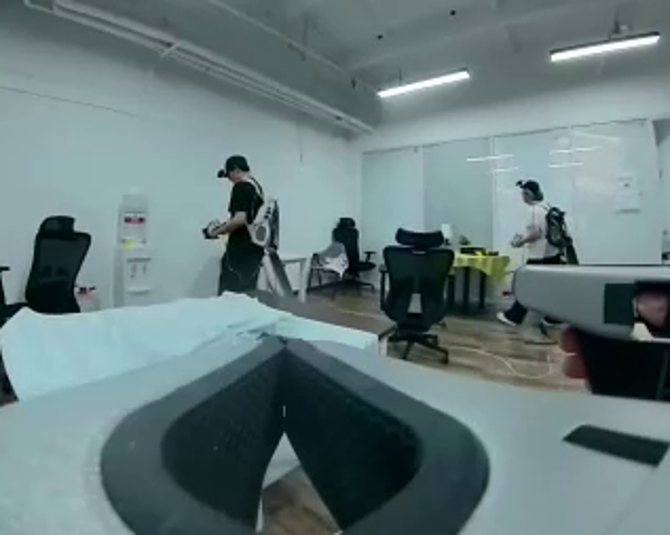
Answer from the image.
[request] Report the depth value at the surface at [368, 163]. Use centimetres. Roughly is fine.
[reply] ~534cm
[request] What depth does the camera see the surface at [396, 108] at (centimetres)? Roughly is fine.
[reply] ~493cm
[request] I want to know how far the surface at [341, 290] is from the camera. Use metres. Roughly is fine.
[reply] ~5.12m
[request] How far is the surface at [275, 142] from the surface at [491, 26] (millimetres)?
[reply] ~3119mm
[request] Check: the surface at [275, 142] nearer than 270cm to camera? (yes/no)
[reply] no
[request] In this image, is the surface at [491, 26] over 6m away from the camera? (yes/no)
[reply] no
